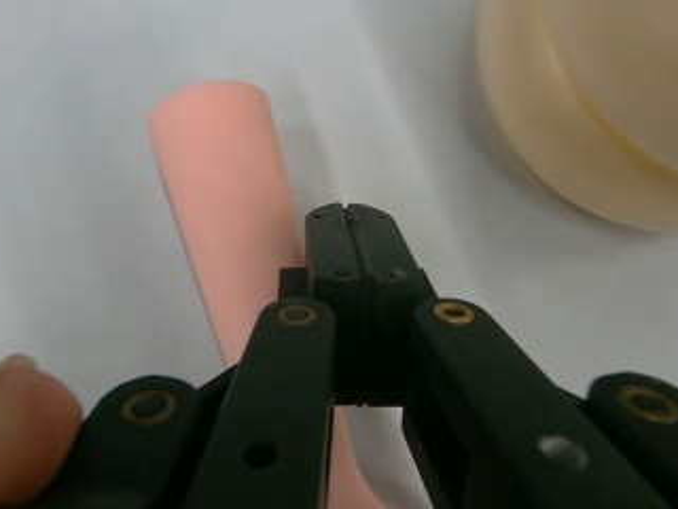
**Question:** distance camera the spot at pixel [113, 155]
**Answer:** That's 128 millimetres.

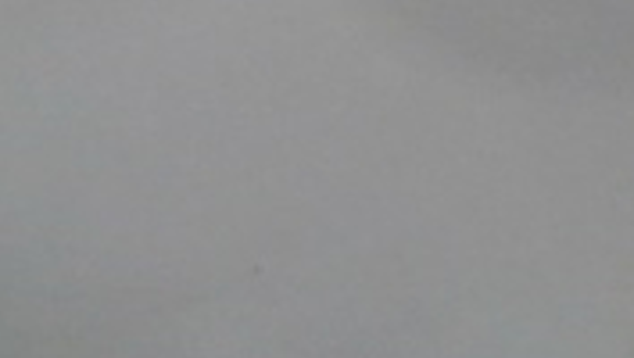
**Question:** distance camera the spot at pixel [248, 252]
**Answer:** That's 186 millimetres.

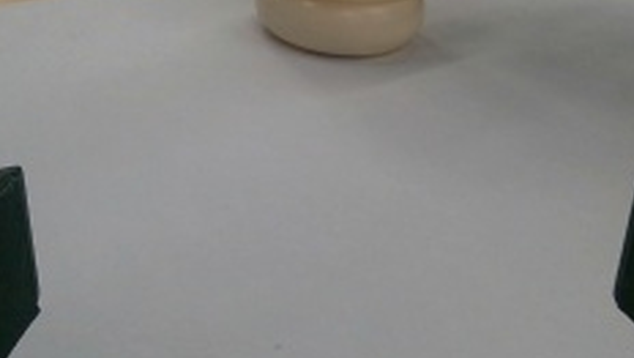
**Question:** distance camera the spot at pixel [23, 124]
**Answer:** That's 255 millimetres.

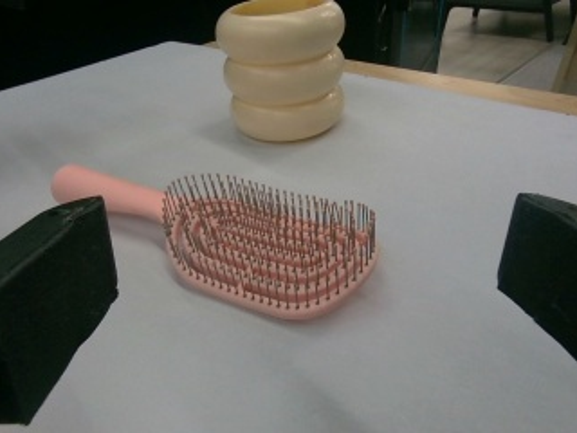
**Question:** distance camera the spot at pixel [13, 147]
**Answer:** That's 376 millimetres.

